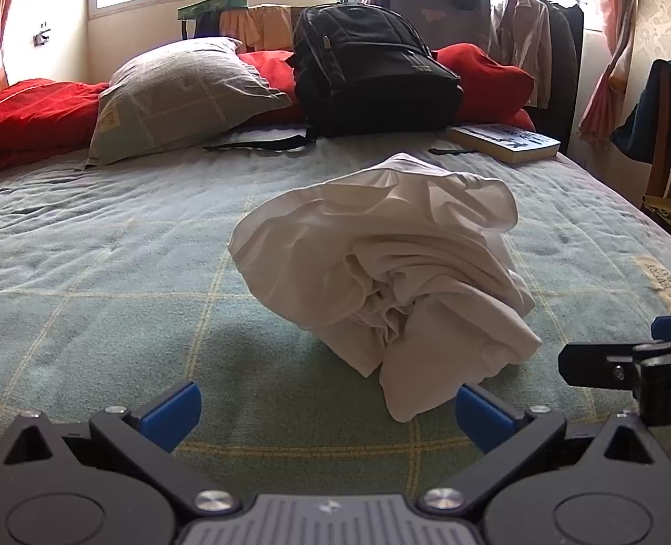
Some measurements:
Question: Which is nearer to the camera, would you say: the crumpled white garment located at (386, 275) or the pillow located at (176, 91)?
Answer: crumpled white garment

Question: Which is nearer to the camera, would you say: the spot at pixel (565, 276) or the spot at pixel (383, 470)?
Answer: spot at pixel (383, 470)

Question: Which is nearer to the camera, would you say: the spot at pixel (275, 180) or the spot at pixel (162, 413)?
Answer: spot at pixel (162, 413)

